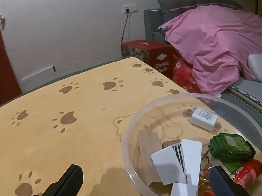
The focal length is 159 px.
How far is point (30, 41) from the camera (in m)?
1.116
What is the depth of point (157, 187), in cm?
19.7
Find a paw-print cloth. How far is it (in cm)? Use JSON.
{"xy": [29, 132], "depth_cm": 28.6}
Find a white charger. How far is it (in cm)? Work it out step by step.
Pixel: (204, 118)
Edges: (191, 114), (215, 123)
Apparent size = sqrt((215 - 191)**2 + (123 - 114)**2) = 26 px
Real size ~ 4.4 cm
Depth = focal length * real size / apparent size = 159 * 4.4 / 26 = 26.9 cm
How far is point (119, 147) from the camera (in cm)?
25.1
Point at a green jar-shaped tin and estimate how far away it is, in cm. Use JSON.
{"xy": [232, 148], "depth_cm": 18.5}
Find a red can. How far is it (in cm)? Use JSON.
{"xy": [248, 172], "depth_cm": 16.3}
